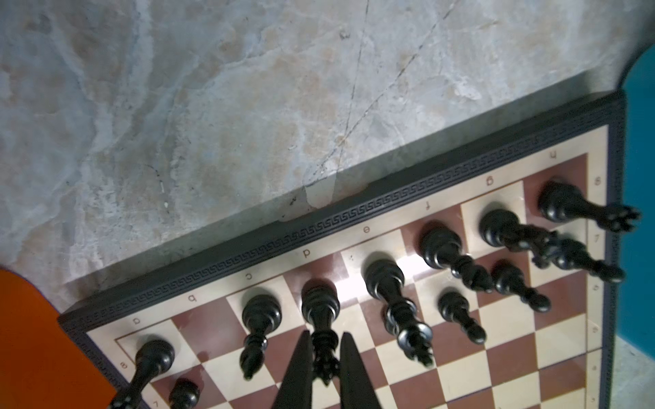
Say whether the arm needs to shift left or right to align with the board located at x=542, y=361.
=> Right, judging by the image.
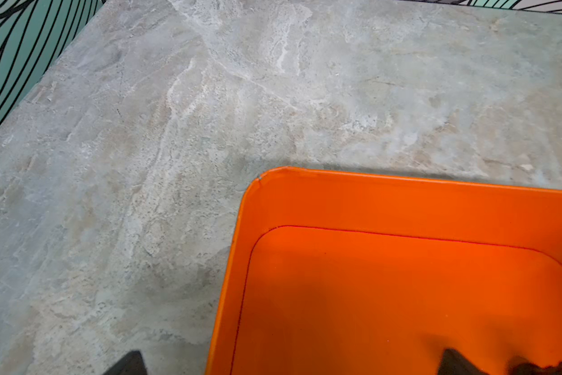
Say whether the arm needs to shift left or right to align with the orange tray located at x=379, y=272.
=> Right, judging by the image.
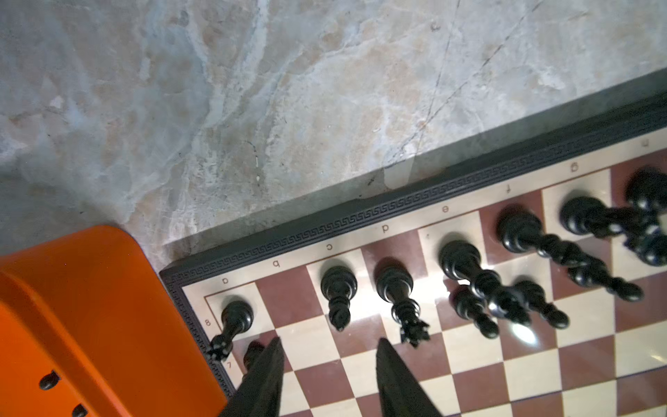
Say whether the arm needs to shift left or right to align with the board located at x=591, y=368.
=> Right, judging by the image.
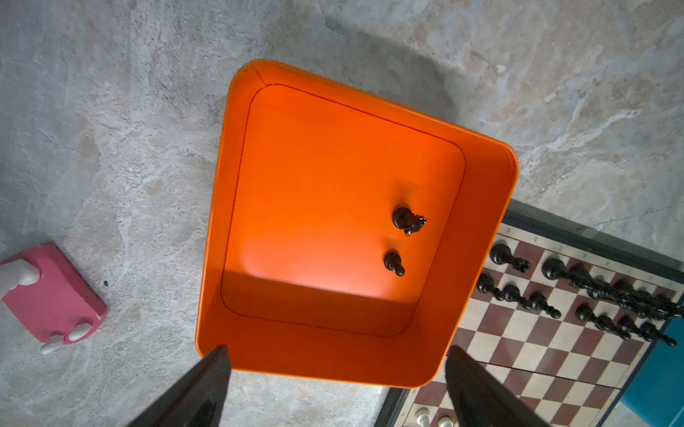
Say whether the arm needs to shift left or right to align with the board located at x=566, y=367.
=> Right, judging by the image.
